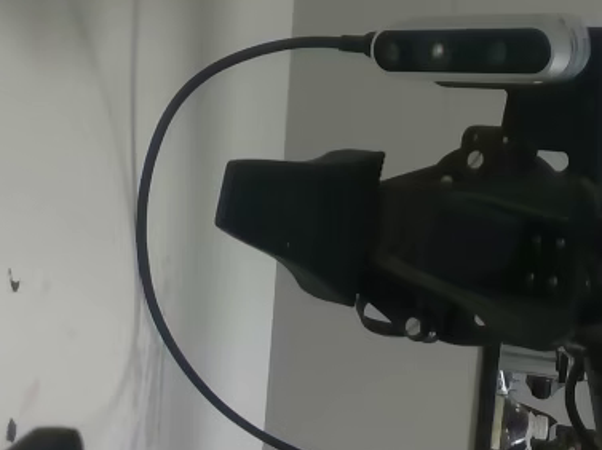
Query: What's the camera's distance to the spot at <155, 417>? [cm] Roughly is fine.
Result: 58 centimetres
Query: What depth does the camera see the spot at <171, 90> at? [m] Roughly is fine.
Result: 0.55 metres
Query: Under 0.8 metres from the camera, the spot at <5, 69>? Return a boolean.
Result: true
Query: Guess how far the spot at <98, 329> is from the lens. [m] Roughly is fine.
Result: 0.48 metres
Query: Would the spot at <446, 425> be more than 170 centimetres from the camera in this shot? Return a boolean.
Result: false
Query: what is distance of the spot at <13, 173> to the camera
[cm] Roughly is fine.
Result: 38 centimetres
